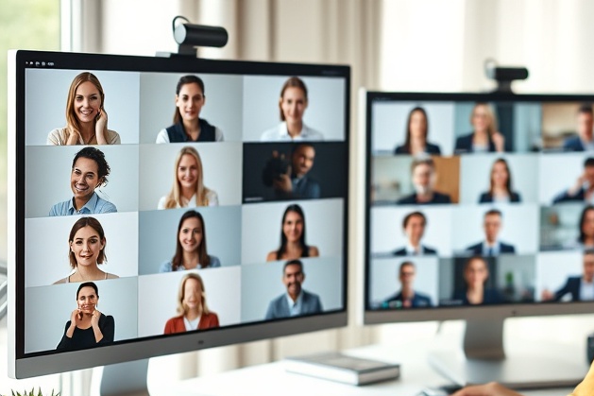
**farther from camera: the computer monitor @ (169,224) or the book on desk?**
the book on desk

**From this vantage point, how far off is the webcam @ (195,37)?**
1.77 m

